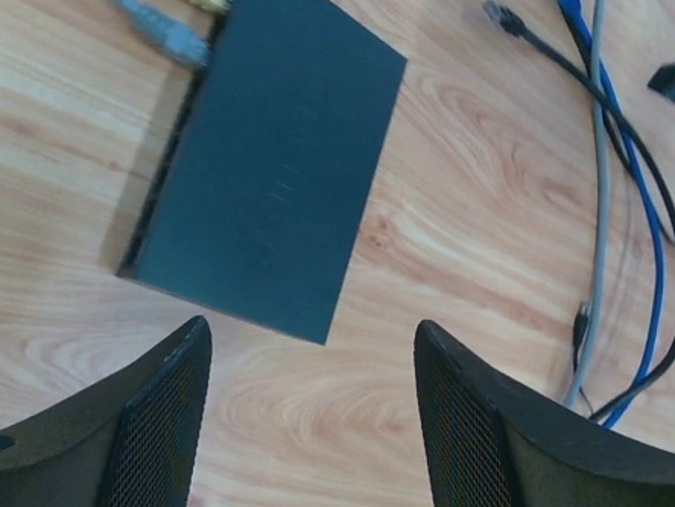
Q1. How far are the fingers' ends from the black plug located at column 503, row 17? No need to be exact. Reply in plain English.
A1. The straight-line distance between the gripper tips and the black plug located at column 503, row 17 is 29 cm.

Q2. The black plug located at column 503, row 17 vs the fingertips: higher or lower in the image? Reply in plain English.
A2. In the image, the black plug located at column 503, row 17 appears higher than the fingertips.

